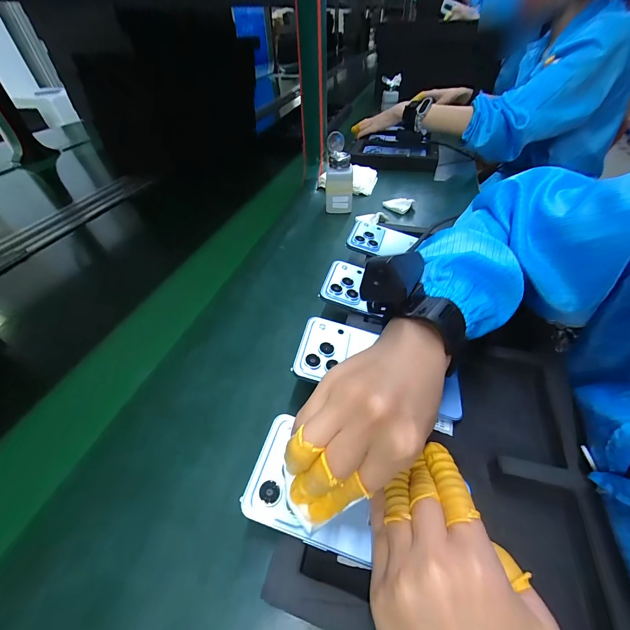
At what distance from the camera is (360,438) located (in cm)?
16.6

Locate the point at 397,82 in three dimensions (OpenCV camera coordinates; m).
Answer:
(0.268, -0.756, 0.971)

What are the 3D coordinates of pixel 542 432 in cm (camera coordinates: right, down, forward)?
(20.2, 10.4, 26.6)

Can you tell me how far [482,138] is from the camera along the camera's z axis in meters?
0.644

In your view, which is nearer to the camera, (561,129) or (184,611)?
(184,611)

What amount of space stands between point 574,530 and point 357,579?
0.520ft

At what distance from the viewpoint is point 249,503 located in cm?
20.6

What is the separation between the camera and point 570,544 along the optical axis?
20.8 cm

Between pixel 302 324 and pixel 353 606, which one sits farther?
pixel 302 324

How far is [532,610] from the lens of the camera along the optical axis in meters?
0.151

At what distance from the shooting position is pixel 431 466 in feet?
0.705

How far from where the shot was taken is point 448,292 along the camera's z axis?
0.237 metres

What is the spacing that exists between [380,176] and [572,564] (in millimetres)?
698

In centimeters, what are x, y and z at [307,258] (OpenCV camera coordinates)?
(-1.3, -9.3, 49.3)

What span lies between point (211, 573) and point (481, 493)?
0.215 metres

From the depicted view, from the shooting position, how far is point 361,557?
0.195 metres

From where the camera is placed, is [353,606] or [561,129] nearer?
[353,606]

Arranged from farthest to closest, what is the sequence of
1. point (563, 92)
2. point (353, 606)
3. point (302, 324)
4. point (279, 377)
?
point (563, 92), point (302, 324), point (279, 377), point (353, 606)

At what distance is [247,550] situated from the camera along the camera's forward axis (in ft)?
0.728

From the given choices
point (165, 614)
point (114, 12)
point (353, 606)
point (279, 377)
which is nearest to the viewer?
point (353, 606)

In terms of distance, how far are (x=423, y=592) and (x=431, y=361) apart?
0.122 meters

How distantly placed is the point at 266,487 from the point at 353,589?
82 mm

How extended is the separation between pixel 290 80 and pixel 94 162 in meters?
1.246
